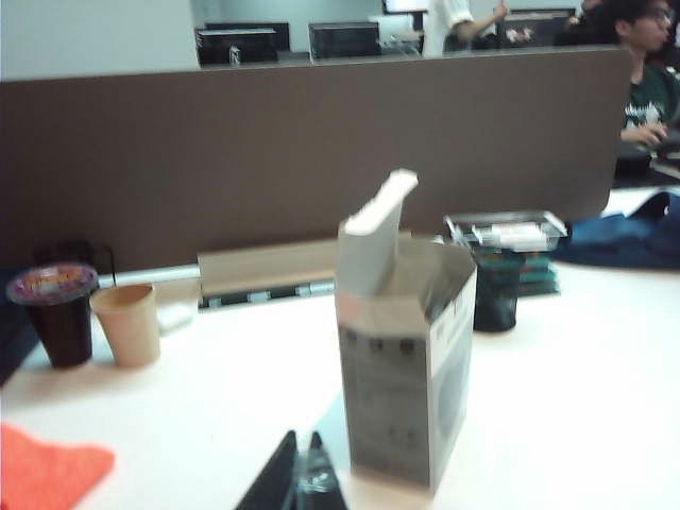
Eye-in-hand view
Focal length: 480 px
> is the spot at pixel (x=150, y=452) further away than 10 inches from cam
Yes.
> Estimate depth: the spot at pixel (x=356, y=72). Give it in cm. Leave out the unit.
76
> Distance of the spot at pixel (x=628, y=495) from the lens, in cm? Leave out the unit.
41
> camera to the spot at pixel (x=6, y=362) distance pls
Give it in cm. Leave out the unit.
60
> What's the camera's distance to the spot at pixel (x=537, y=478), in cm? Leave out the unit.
43
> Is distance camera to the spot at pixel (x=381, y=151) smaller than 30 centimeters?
No.
